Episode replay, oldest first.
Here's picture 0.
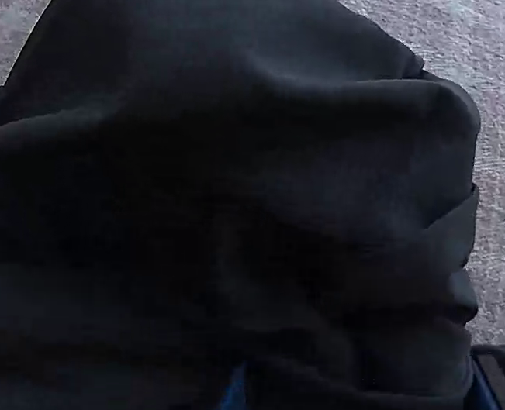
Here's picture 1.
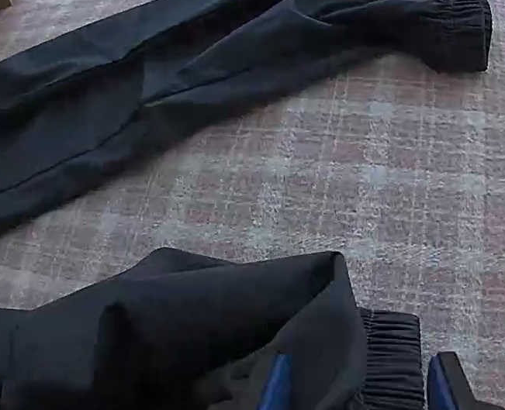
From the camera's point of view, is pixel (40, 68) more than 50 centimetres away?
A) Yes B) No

B

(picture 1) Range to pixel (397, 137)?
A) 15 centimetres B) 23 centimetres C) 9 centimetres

B

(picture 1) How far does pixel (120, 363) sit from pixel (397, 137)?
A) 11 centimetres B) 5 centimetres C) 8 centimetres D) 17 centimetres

D

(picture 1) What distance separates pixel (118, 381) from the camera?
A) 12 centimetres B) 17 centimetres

B

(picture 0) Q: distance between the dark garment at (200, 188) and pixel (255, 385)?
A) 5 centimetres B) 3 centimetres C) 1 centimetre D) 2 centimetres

A

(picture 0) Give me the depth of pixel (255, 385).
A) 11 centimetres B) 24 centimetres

A

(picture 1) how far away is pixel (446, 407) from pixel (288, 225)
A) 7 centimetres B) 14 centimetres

B

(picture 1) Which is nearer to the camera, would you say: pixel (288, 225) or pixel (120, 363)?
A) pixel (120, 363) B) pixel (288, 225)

A

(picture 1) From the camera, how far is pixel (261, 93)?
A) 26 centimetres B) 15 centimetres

A

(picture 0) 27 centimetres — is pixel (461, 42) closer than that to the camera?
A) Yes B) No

A

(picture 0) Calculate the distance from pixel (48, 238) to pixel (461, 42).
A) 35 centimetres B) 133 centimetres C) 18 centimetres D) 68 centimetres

C

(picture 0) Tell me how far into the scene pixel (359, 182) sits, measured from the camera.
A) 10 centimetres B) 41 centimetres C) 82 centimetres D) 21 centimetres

A

